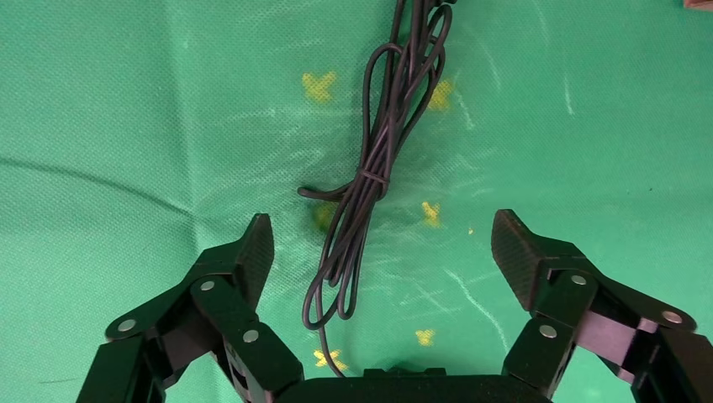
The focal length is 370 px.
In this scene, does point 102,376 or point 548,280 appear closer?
point 102,376

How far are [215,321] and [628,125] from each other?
227mm

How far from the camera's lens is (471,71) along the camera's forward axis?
17.0 centimetres

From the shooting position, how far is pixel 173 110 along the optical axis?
0.480 feet

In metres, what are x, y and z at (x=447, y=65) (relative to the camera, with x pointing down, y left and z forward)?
(-0.064, -0.040, 0.167)

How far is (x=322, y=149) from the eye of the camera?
16.6 centimetres

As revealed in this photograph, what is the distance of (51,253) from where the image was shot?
0.154m

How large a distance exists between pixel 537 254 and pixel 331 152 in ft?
0.312

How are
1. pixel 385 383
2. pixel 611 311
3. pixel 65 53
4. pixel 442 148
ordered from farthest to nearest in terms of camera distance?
pixel 442 148 > pixel 65 53 > pixel 611 311 > pixel 385 383

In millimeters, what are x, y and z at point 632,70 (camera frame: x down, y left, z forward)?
(-71, -143, 190)

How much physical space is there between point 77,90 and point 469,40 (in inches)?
6.37

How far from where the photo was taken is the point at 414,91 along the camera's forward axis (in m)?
0.158

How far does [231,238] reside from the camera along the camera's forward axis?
0.170m

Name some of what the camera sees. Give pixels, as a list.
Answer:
- thin black tied cord (371, 177)

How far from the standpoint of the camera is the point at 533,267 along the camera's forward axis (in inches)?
4.63

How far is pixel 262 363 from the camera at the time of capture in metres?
0.076

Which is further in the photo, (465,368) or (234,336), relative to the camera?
(465,368)

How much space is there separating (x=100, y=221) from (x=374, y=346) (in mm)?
150
